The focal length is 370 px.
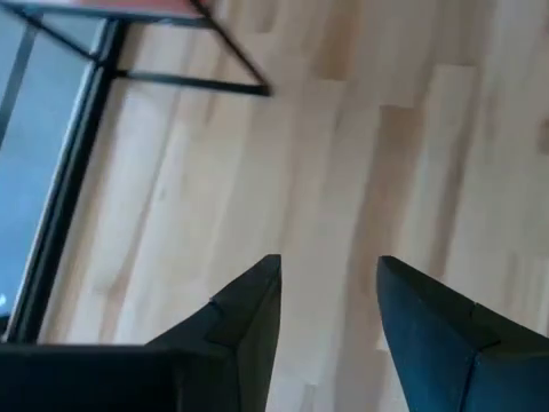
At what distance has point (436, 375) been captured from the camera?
69mm

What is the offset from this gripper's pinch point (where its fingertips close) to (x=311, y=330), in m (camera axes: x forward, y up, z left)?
(0.242, -0.098, -0.017)

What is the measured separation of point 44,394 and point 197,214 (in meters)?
0.370

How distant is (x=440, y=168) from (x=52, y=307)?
446 millimetres

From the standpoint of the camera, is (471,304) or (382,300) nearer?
(471,304)

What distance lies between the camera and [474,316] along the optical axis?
67mm

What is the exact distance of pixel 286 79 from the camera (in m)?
0.395

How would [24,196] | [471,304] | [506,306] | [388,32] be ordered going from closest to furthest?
[471,304] → [506,306] → [388,32] → [24,196]

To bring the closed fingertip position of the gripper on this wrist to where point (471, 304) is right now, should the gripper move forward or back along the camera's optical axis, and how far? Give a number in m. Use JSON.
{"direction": "back", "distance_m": 0.037}

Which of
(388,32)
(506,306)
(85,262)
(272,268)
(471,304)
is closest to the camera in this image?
(471,304)

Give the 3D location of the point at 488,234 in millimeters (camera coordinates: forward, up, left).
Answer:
(315, -25, -191)

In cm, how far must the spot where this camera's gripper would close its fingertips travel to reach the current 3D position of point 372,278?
24.8

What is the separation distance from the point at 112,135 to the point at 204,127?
4.58 inches

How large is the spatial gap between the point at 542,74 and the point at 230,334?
39.0 cm

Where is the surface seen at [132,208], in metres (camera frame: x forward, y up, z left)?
(0.425, -0.003, 0.158)

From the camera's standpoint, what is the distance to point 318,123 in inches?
14.85

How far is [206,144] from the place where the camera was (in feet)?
1.346

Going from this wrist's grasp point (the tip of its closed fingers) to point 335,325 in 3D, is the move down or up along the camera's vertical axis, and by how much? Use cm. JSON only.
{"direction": "down", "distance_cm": 9.2}

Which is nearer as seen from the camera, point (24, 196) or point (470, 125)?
point (470, 125)

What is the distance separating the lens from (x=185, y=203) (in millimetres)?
407

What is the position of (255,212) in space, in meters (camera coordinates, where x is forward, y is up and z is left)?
(0.383, -0.006, 0.019)

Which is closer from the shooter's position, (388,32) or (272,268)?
(272,268)

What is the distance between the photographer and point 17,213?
1465mm

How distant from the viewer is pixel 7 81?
63.54 inches

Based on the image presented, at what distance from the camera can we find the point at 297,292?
1.176 feet

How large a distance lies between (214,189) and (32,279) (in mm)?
230

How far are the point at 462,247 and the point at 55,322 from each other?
0.440 m
